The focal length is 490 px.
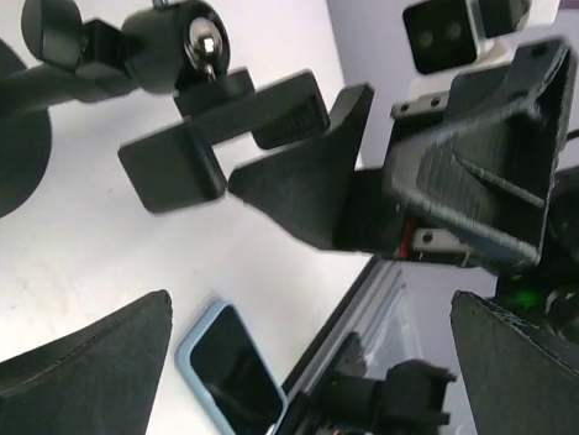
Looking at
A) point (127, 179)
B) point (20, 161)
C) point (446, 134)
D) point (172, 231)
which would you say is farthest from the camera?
point (172, 231)

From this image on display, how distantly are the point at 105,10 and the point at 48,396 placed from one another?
332 mm

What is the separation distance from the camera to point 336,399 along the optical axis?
1.788ft

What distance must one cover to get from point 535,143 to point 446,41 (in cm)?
9.6

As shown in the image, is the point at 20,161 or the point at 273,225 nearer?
the point at 20,161

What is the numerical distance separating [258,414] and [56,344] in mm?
385

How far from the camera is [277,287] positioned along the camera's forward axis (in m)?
0.507

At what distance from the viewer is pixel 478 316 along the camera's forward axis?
12.1 centimetres

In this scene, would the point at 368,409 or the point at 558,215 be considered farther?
the point at 368,409

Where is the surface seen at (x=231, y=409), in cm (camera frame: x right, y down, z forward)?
(-5.1, 16.9, 41.9)

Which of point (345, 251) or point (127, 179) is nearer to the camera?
point (345, 251)

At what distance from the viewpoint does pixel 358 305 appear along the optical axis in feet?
2.190

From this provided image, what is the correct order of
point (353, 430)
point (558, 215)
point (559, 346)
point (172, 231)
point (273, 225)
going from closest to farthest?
1. point (559, 346)
2. point (558, 215)
3. point (172, 231)
4. point (273, 225)
5. point (353, 430)

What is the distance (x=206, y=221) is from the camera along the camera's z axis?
42.3 centimetres

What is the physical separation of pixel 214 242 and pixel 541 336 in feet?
1.149

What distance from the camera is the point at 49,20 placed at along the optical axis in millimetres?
147

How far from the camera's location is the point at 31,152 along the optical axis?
28.8cm

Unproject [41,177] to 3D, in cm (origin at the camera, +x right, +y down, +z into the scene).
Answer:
(-14.7, -2.3, 29.5)

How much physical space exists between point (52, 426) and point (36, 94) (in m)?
0.179

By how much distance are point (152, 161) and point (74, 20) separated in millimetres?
51

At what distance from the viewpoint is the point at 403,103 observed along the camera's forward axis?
0.939ft

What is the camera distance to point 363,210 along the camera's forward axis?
26.4cm

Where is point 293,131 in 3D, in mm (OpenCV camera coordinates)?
(2, -34, 198)
